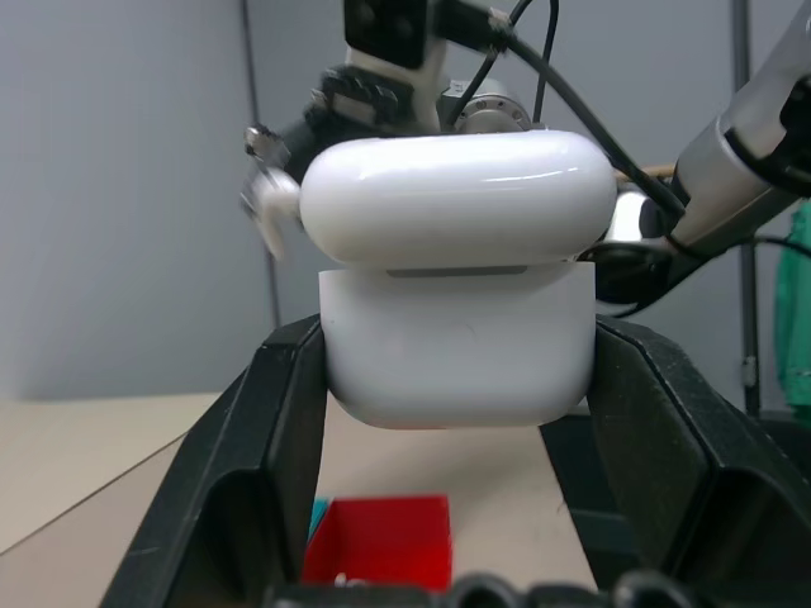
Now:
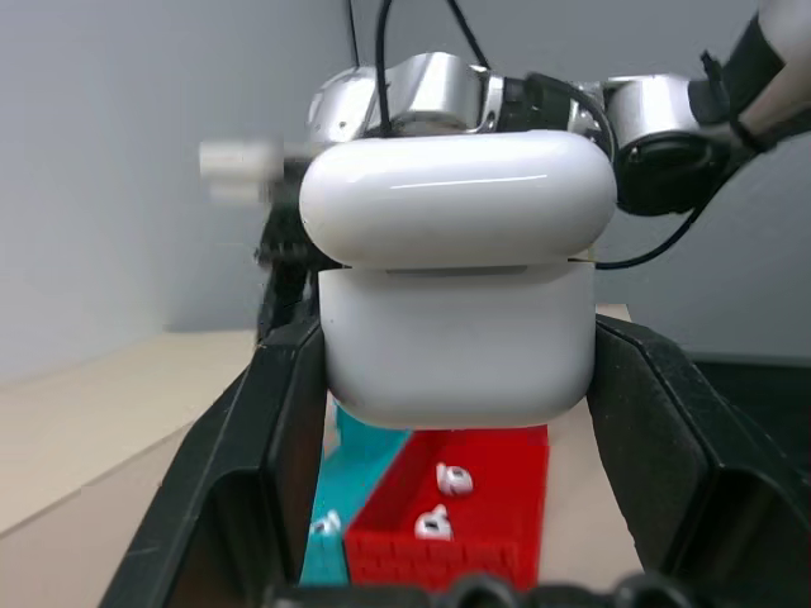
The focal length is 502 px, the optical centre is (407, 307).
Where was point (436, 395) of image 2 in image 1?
moved
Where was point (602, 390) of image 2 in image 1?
on the gripper
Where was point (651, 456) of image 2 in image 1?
on the gripper
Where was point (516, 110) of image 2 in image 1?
hidden
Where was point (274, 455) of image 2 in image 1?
on the gripper
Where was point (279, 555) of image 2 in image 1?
on the gripper
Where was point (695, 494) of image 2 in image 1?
on the gripper
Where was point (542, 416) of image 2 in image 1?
on the gripper
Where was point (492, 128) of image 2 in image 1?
hidden
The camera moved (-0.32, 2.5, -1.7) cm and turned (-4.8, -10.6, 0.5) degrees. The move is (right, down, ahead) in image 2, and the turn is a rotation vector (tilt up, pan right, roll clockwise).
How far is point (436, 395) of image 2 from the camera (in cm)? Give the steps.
In image 1: it moved, so can't triangulate
Estimated depth ≈ 8.8 cm
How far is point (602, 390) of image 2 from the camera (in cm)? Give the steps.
In image 1: it moves with the camera, so can't triangulate
Estimated depth ≈ 8.6 cm
